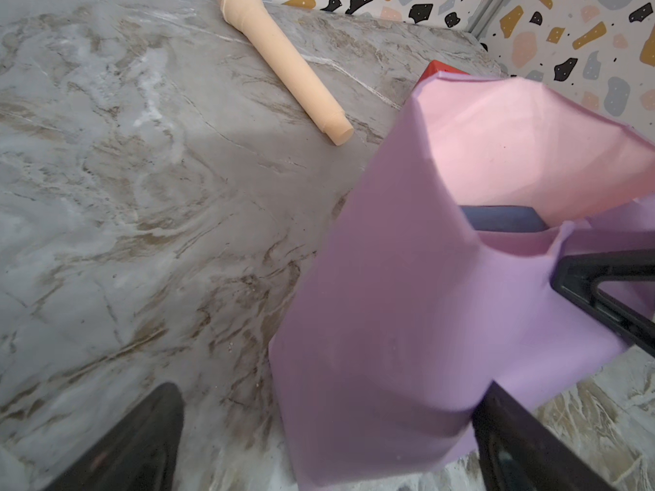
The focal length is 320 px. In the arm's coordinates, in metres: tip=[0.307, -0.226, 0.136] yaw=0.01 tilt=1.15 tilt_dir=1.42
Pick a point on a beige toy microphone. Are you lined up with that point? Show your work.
Beige toy microphone: at (244, 12)
Spot straight below the gripper: (250, 447)
Gap right in the image ~ -0.065 m
Gap up in the image ~ 0.375 m
Image right, in the arm's axes = (cos(yaw), sin(yaw)) = (cos(0.01), sin(0.01)) = (1.000, 0.010)
Image up, in the arm's axes = (-sin(yaw), cos(yaw)) = (-0.010, 1.000)
Move = gap right * image right + gap up * image up = -0.065 * (1.000, 0.010) + 0.375 * (-0.010, 1.000) = (-0.069, 0.374) m
Goal = tip + move = (0.307, -0.226) + (-0.069, 0.374) = (0.238, 0.148) m
Length of the move = sqrt((-0.069)**2 + 0.374**2) = 0.380 m
Lined up (within 0.02 m)? 0.380 >= 0.02, so no
